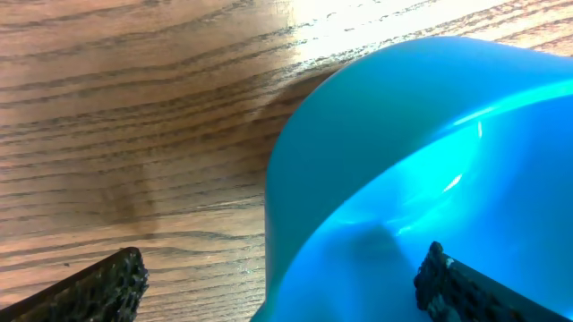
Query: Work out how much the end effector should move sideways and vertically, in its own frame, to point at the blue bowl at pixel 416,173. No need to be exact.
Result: 0.05 meters to the right, 0.02 meters up
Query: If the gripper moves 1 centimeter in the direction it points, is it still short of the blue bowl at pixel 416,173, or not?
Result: yes
